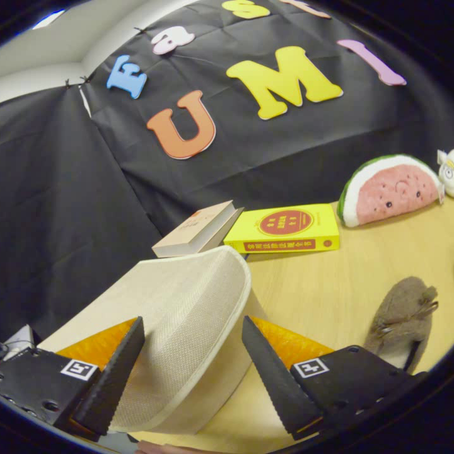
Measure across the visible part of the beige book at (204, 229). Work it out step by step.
Physical size ~ 27.1 cm
Edges: (152, 248), (237, 217)
Size in pixels = sqrt((237 - 152)**2 + (248 - 217)**2) = 90 px
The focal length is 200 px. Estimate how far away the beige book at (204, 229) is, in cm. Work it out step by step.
Distance from the camera = focal length * physical size / size in pixels = 200 * 27.1 / 90 = 60.2 cm
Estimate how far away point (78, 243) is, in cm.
88.6
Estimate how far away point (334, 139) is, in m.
0.518
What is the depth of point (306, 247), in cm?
39.3
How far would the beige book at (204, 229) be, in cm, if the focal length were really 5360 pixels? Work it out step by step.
Distance from the camera = focal length * physical size / size in pixels = 5360 * 27.1 / 90 = 1614.0 cm
